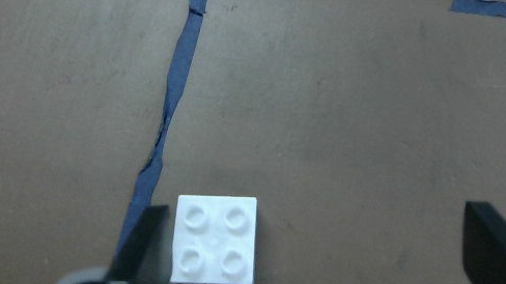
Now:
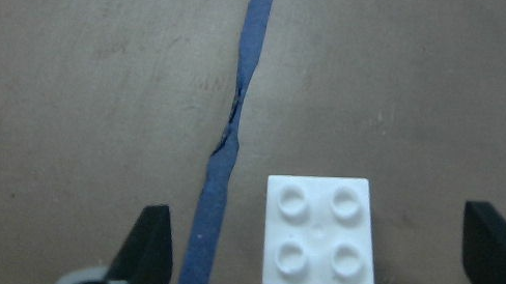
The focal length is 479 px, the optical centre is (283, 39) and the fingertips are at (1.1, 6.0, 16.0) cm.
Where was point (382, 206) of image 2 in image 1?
[272, 216]
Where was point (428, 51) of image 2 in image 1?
[322, 85]
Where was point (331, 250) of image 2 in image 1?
[222, 254]
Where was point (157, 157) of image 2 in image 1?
[94, 175]
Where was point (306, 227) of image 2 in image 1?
[205, 236]
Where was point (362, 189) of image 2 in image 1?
[250, 206]
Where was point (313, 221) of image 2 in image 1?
[211, 231]
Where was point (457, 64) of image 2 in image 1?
[344, 97]
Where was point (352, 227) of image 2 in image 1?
[240, 236]
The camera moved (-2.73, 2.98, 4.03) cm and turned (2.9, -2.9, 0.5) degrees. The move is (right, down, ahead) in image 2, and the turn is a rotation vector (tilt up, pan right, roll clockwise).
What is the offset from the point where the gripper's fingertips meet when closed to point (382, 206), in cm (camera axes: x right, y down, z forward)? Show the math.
Match in image 1: (272, 216)
Lens distortion: small
With the camera's turn undone = (272, 216) rotated by (-2.9, 2.9, -0.5) degrees = (298, 244)
Shift in x = 298 - 382 = -84 px
Pixels from centre = 298 - 283 = 15 px
Depth = (focal length * move right - pixels from centre * move ahead) / shift = (479 * (-2.73) - 15 * 4.03) / (-84) = (-1307.67 - 60.45) / (-84) = -1368.12 / (-84) = 16.3 cm
Right of the camera = (x - centre x) * depth / focal length = (382 - 283) * 16.3 / 479 = 3.4 cm
Down from the camera = (y - centre y) * depth / focal length = (206 - 39) * 16.3 / 479 = 5.7 cm
From the fingertips = (right, down, depth) - fingertips = (3.4, 5.7, 16.3) - (1.1, 6.0, 16.0) = (2.3, -0.3, 0.3) cm
Between the fingers? maybe
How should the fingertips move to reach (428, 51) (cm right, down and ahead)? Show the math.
Match in image 1: (322, 85)
Lens distortion: small
With the camera's turn undone = (322, 85) rotated by (-2.9, 2.9, -0.5) degrees = (347, 109)
Shift in x = 347 - 428 = -81 px
Pixels from centre = 347 - 283 = 64 px
Depth = (focal length * move right - pixels from centre * move ahead) / shift = (479 * (-2.73) - 64 * 4.03) / (-81) = (-1307.67 - 257.92) / (-81) = -1565.59 / (-81) = 19.3 cm
Right of the camera = (x - centre x) * depth / focal length = (428 - 283) * 19.3 / 479 = 5.8 cm
Down from the camera = (y - centre y) * depth / focal length = (51 - 39) * 19.3 / 479 = 0.5 cm
From the fingertips = (right, down, depth) - fingertips = (5.8, 0.5, 19.3) - (1.1, 6.0, 16.0) = (4.7, -5.5, 3.3) cm
Between the fingers? no
